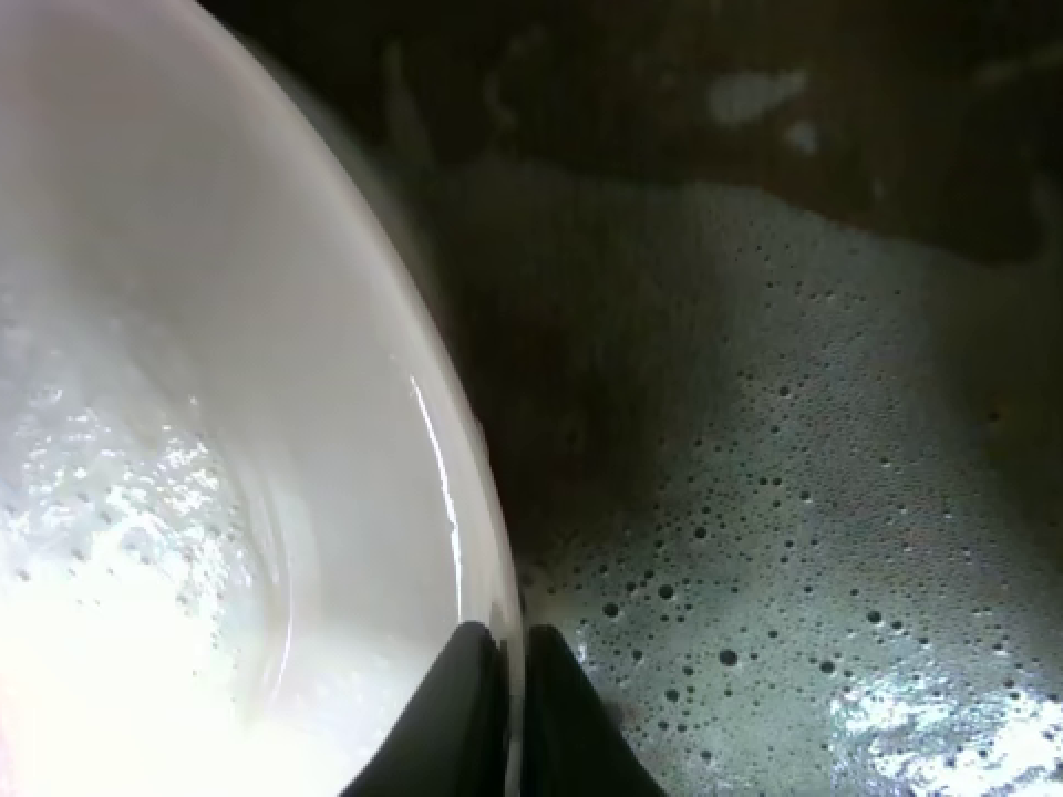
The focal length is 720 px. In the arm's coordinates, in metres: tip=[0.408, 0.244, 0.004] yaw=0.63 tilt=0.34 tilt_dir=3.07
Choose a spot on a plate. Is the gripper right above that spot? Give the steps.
Plate: at (138, 443)
Spot straight below the gripper: (524, 616)
Error right in the picture: about -0.063 m
Error up in the picture: about 0.022 m
Picture right, in the arm's axes = (cos(yaw), sin(yaw)) = (cos(0.63), sin(0.63)) = (0.808, 0.589)
Picture up, in the arm's axes = (-sin(yaw), cos(yaw)) = (-0.589, 0.808)
Move = error right * picture right + error up * picture up = -0.063 * (0.808, 0.589) + 0.022 * (-0.589, 0.808) = (-0.064, -0.019) m
Goal = tip + move = (0.408, 0.244) + (-0.064, -0.019) = (0.344, 0.225) m
Length of the move = sqrt((-0.064)^2 + (-0.019)^2) = 0.067 m
Lined up (within 0.02 m)? 0.067 >= 0.02, so no
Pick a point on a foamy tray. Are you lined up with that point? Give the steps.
Foamy tray: at (800, 443)
Spot straight below the gripper: (524, 616)
Error right in the picture: about 0.036 m
Error up in the picture: about 0.028 m
Picture right, in the arm's axes = (cos(yaw), sin(yaw)) = (cos(0.63), sin(0.63)) = (0.808, 0.589)
Picture up, in the arm's axes = (-sin(yaw), cos(yaw)) = (-0.589, 0.808)
Move = error right * picture right + error up * picture up = 0.036 * (0.808, 0.589) + 0.028 * (-0.589, 0.808) = (0.013, 0.044) m
Goal = tip + move = (0.408, 0.244) + (0.013, 0.044) = (0.421, 0.288) m
Length of the move = sqrt(0.013^2 + 0.044^2) = 0.046 m
Lined up (within 0.02 m)? 0.046 >= 0.02, so no
